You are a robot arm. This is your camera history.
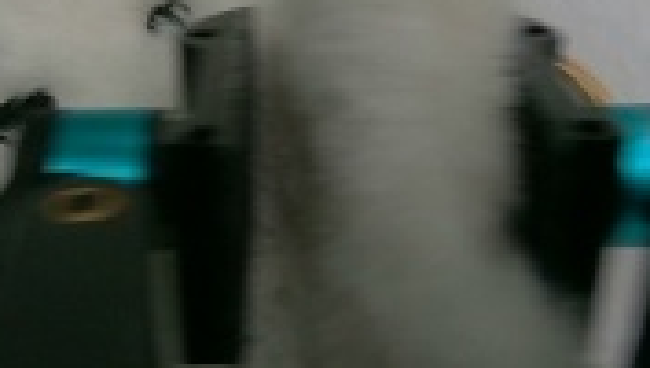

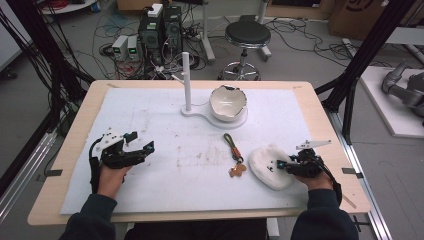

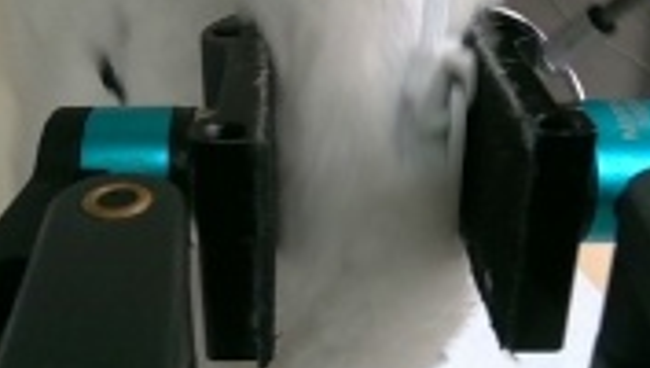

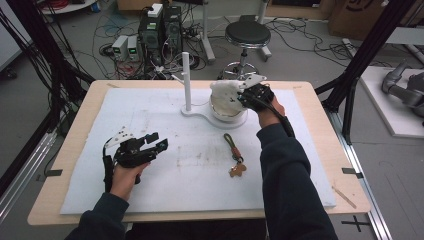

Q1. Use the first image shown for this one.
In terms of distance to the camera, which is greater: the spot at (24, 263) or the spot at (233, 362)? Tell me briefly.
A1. Probably the spot at (233, 362).

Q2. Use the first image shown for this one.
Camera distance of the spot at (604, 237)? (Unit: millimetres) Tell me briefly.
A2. 87 mm from the camera.

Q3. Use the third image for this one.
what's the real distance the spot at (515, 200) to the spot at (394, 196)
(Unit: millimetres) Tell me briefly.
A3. ~20 mm

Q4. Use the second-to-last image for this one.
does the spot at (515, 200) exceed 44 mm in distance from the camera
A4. Yep

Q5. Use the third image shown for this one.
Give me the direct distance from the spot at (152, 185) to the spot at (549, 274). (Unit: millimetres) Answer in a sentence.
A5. They're about 42 mm apart.

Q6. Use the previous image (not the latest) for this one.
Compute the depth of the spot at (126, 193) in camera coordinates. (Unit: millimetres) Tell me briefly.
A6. About 75 mm.

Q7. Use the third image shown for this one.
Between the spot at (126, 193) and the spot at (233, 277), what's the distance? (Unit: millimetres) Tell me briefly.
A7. Around 17 mm, point to point.

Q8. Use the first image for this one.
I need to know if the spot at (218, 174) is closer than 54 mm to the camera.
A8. Nope

